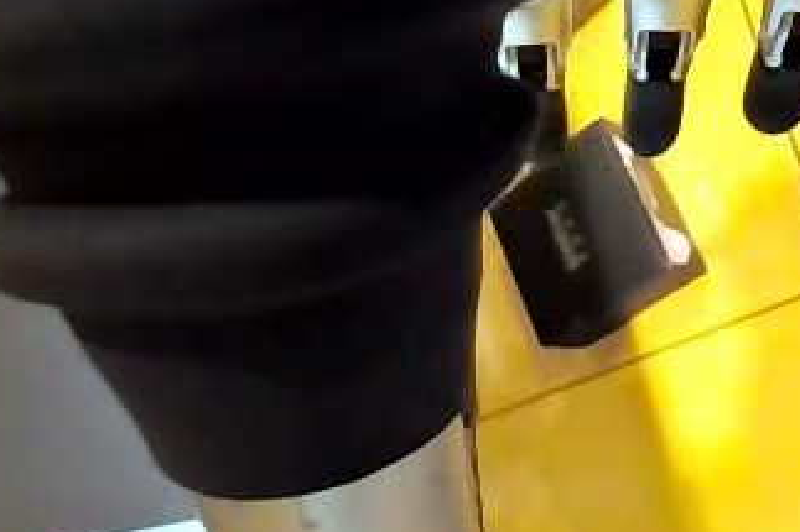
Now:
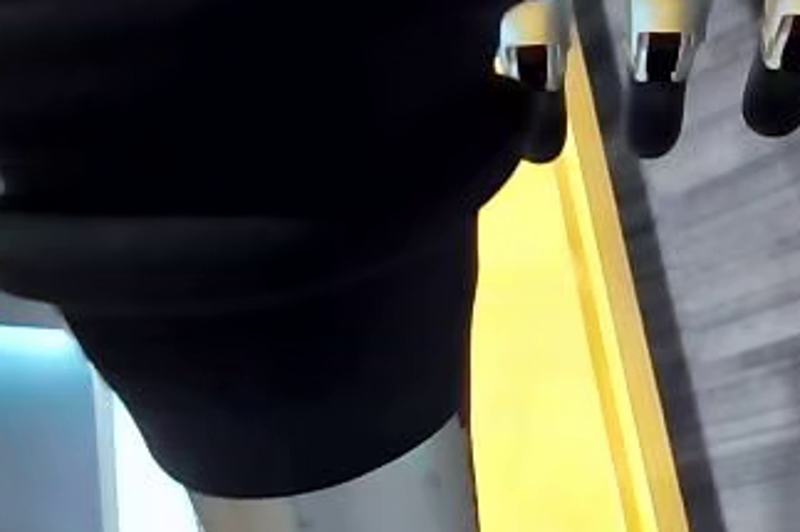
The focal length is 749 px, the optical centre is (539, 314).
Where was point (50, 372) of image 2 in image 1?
out of view
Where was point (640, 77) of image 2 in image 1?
on the gripper
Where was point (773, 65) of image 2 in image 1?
on the gripper
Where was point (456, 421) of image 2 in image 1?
on the gripper
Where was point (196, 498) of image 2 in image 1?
on the gripper
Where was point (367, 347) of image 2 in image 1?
on the gripper
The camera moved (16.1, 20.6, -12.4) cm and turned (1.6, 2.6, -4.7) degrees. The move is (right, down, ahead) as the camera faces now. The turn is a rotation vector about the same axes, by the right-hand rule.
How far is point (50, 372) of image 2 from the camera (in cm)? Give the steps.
In image 1: out of view, so can't triangulate
Estimated depth ≈ 96.0 cm
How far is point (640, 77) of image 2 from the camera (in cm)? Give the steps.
In image 1: it moves with the camera, so can't triangulate
Estimated depth ≈ 17.8 cm
